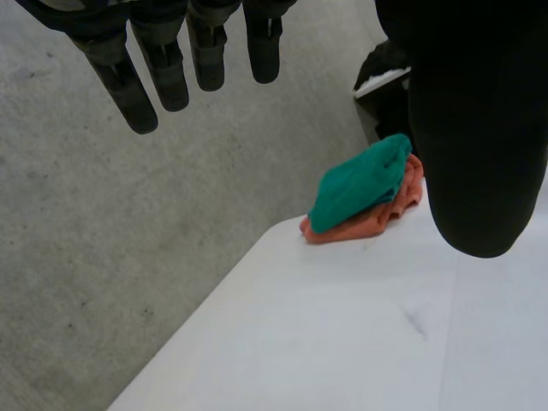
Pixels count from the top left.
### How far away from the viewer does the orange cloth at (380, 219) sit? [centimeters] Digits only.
58.5

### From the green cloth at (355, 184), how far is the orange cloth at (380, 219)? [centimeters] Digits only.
7.6

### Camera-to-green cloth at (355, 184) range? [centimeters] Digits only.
57.9

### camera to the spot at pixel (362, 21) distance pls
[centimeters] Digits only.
206.6

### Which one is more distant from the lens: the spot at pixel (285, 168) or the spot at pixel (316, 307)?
spot at pixel (285, 168)

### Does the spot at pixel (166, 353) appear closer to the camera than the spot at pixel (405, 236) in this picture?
No.

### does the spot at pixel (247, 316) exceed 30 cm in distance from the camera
Yes.

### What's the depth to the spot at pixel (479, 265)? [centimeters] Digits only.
40.0

